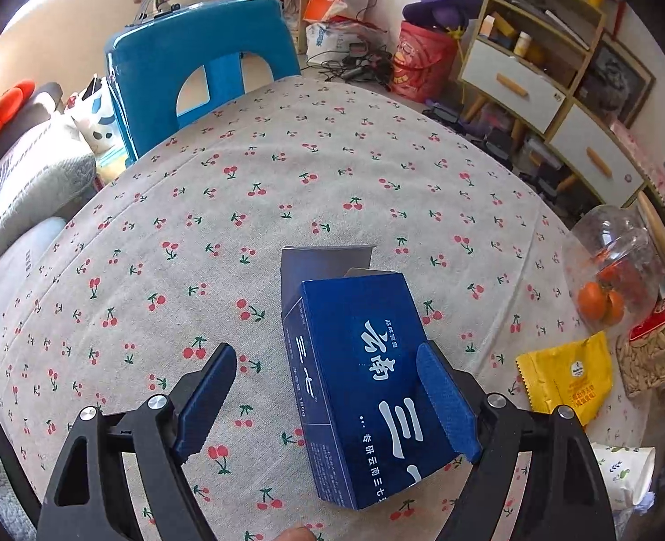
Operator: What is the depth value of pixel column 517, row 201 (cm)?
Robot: 23 centimeters
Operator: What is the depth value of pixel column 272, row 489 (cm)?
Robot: 11 centimeters
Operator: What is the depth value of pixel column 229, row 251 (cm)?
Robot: 18 centimeters
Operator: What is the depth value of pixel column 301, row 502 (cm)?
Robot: 11 centimeters
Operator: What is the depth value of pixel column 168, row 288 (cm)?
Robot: 16 centimeters
